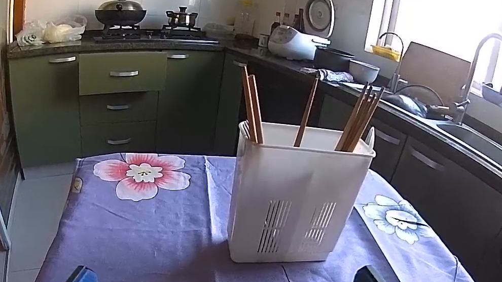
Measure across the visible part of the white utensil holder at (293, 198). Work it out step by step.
Physical span ≈ 15.5 cm
Opposite edges: (297, 261), (304, 134)
Apparent span = sqrt((304 - 297)^2 + (261 - 134)^2) = 127 px
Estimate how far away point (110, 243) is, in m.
0.366
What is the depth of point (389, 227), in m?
0.469
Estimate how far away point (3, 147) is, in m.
1.283
